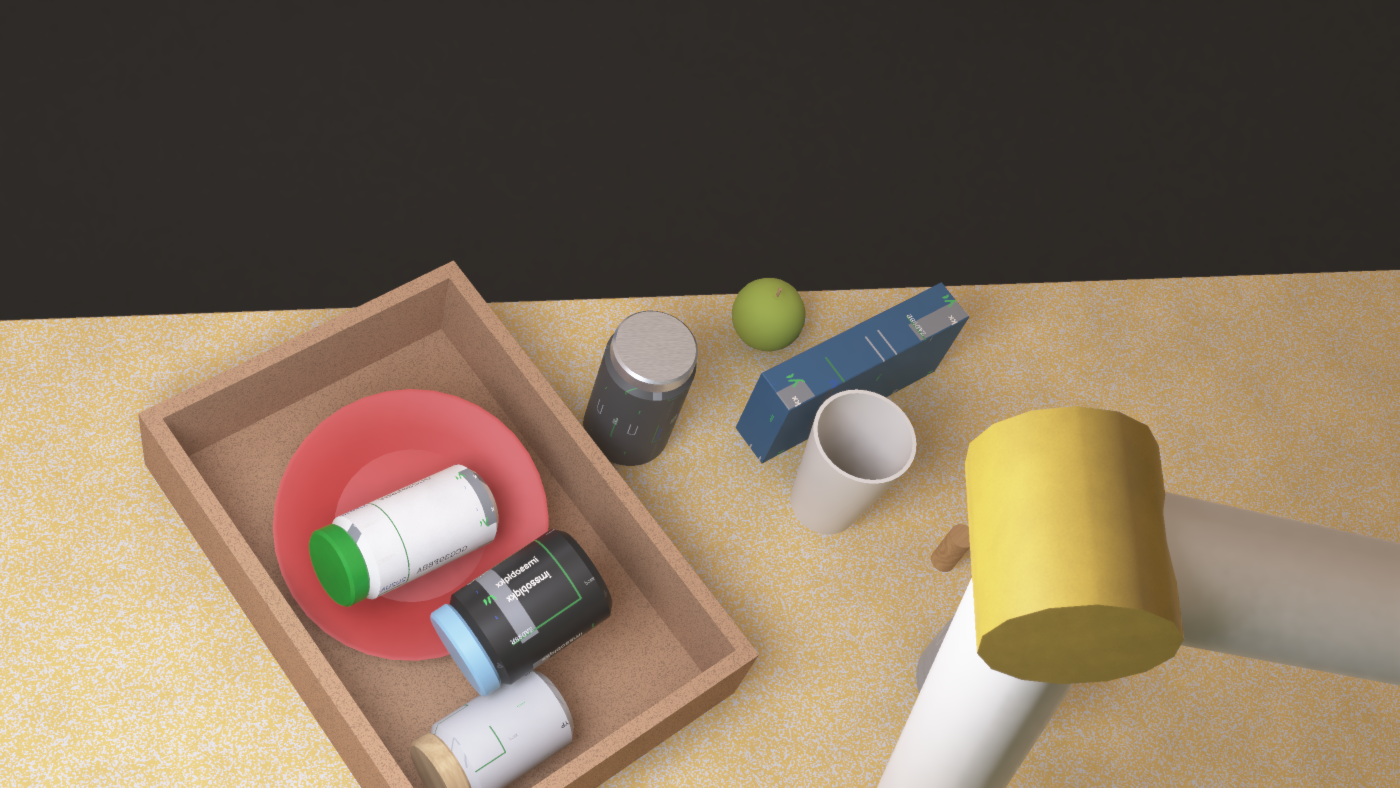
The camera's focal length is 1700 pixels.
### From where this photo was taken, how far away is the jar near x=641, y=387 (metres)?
1.2 m.

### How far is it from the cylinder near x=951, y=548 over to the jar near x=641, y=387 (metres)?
0.3 m.

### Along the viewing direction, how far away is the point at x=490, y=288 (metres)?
2.1 m.

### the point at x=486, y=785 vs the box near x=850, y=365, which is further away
The box near x=850, y=365.

